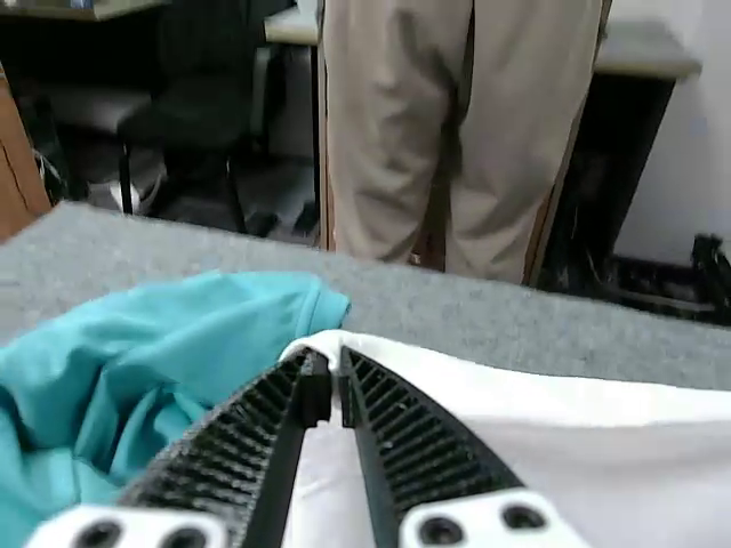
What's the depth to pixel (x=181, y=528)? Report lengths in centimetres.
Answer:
~7.0 centimetres
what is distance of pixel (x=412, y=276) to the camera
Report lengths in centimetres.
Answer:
~48.9 centimetres
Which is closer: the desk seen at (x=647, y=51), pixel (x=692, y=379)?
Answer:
pixel (x=692, y=379)
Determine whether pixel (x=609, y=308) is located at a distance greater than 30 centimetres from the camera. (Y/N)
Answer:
Y
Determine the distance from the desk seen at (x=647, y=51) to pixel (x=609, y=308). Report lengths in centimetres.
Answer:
~82.5 centimetres
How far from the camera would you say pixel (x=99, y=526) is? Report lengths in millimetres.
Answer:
~71 millimetres
